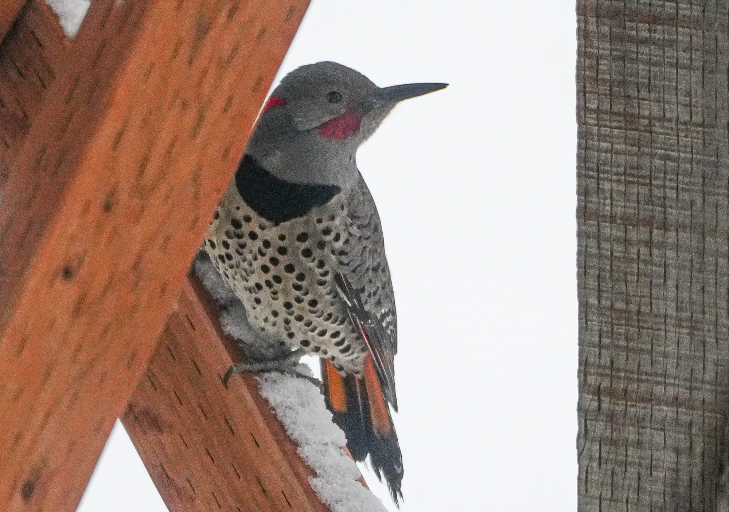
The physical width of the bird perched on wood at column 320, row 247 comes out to 9.5 cm.
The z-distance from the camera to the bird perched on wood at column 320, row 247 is 69.0 cm.
